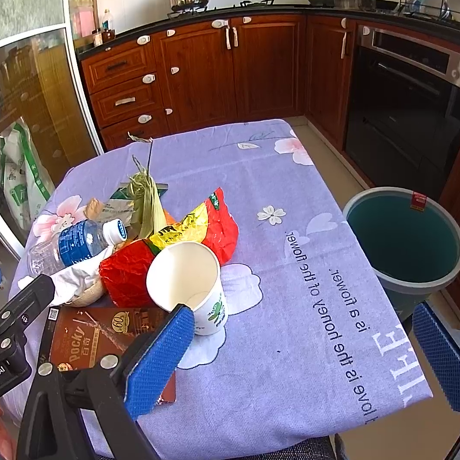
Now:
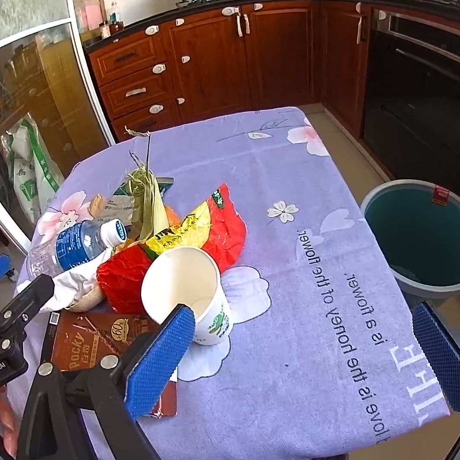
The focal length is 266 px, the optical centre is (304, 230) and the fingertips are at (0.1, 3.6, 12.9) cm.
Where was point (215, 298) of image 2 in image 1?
[214, 288]
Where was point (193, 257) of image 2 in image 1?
[194, 251]
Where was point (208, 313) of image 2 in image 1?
[208, 301]
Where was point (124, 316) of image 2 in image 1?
[124, 309]
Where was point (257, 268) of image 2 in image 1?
[249, 265]
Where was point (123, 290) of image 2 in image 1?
[125, 284]
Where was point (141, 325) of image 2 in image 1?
[142, 317]
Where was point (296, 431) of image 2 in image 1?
[290, 412]
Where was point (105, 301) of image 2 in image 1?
[106, 296]
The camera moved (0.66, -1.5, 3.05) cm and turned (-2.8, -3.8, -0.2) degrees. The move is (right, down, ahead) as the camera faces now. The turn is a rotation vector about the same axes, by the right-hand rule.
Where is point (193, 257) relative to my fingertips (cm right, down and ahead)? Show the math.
Same point in image 1: (194, 251)
Lens distortion: small
With the camera's turn undone = (194, 251) rotated by (2.8, 3.8, 0.2) degrees = (214, 237)
Parallax in x = 214 - 193 = 21 px
Pixels from centre = 214 - 304 = -90 px
Depth = (focal length * move right - pixels from centre * move ahead) / parallax = (266 * 0.66 - (-90) * 3.05) / 21 = (175.56 - (-274.5)) / 21 = 450.06 / 21 = 21.4 cm
Right of the camera: about -9.5 cm
Down from the camera: about 2.3 cm
From the fingertips = (right, down, depth) - fingertips = (-9.5, 2.3, 21.4) - (0.1, 3.6, 12.9) = (-9.6, -1.3, 8.5) cm
Would the fingertips close on that exact spot? no
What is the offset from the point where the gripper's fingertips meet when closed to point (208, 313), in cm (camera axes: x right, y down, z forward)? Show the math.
Same point in image 1: (208, 301)
Lens distortion: too large to triangulate
Depth: about 17.9 cm
Right of the camera: about -7.0 cm
Down from the camera: about 6.1 cm
From the fingertips = (right, down, depth) - fingertips = (-7.0, 6.1, 17.9) - (0.1, 3.6, 12.9) = (-7.1, 2.5, 5.0) cm
Would the fingertips close on that exact spot? no
